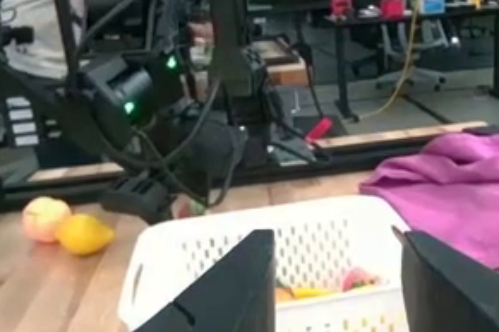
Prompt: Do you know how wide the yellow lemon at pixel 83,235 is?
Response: roughly 0.052 m

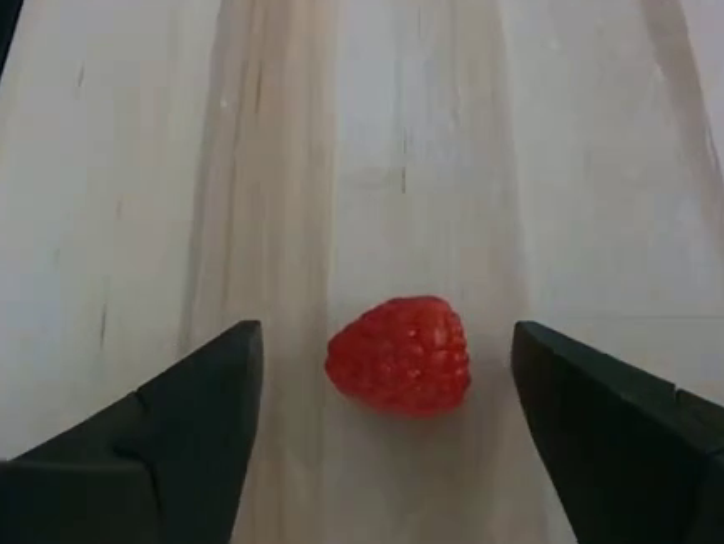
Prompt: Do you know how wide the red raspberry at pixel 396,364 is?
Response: roughly 0.028 m

